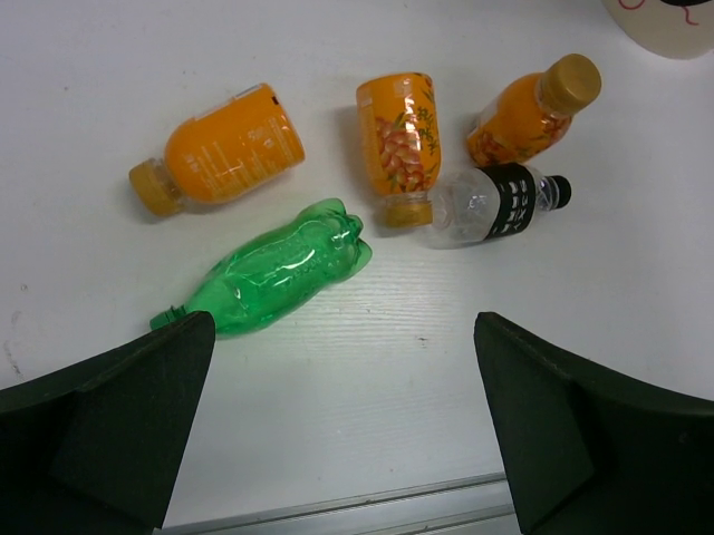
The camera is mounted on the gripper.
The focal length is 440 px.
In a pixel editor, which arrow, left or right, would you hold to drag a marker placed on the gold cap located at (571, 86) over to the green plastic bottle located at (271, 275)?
left

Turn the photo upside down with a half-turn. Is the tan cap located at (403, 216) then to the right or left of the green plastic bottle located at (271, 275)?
left

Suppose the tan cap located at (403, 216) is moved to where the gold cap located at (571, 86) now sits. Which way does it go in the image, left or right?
right

